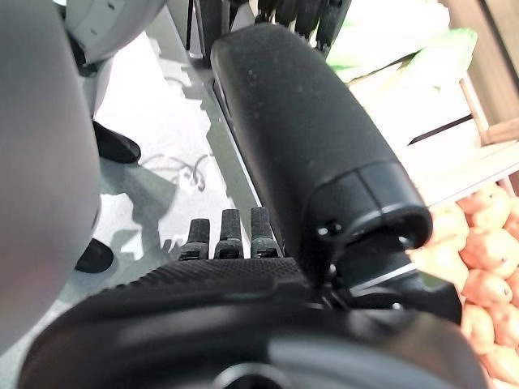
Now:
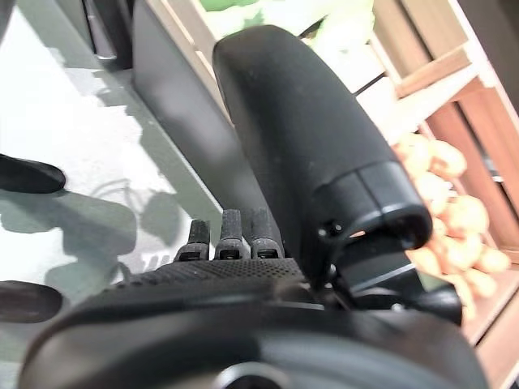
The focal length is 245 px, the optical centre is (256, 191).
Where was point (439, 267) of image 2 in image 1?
[490, 332]
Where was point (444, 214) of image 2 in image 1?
[508, 278]
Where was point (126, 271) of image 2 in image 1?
[169, 249]
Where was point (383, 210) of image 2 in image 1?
on the gripper
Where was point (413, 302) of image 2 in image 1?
on the gripper
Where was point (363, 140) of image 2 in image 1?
on the gripper
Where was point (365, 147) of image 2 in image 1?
on the gripper
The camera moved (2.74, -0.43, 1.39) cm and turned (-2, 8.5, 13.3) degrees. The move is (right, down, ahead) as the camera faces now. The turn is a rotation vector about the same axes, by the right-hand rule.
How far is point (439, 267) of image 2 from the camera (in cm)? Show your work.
In image 1: (490, 332)
Lens distortion: small
Corrected for the turn = (490, 332) rotated by (2, -8.5, -13.3) degrees = (447, 259)
Shift in x = 447 − 439 = 8 px, too small to triangulate
Depth ≈ 36.1 cm
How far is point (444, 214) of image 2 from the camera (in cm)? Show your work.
In image 1: (508, 278)
Lens distortion: small
Corrected for the turn = (508, 278) rotated by (2, -8.5, -13.3) degrees = (451, 210)
Shift in x = 451 − 444 = 7 px, too small to triangulate
Depth ≈ 36.8 cm
